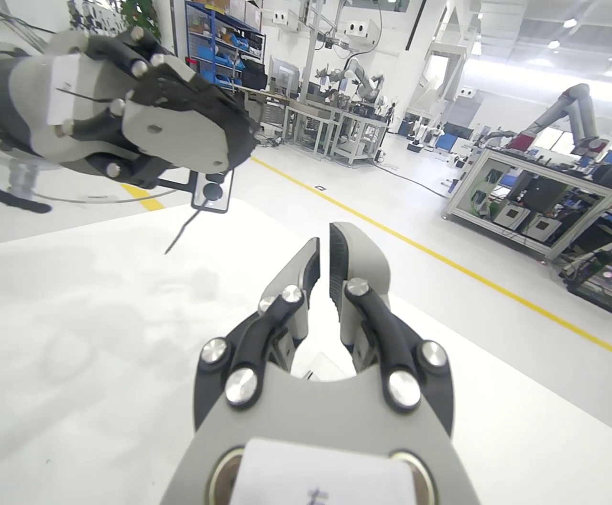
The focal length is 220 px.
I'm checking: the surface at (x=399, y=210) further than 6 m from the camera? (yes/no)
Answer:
no
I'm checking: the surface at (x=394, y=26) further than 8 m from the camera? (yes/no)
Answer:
no
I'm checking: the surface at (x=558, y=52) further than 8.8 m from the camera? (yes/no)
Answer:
no
